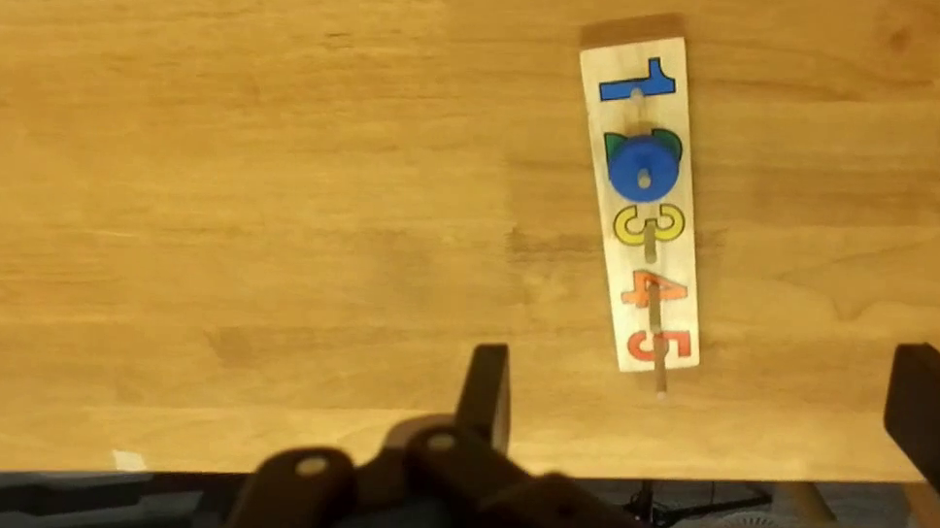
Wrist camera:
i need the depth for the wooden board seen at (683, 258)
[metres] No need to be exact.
0.43 m
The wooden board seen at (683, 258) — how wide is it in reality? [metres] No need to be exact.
0.05 m
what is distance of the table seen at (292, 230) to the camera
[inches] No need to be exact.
17 in
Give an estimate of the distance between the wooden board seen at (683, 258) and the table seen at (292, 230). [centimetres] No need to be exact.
24 cm
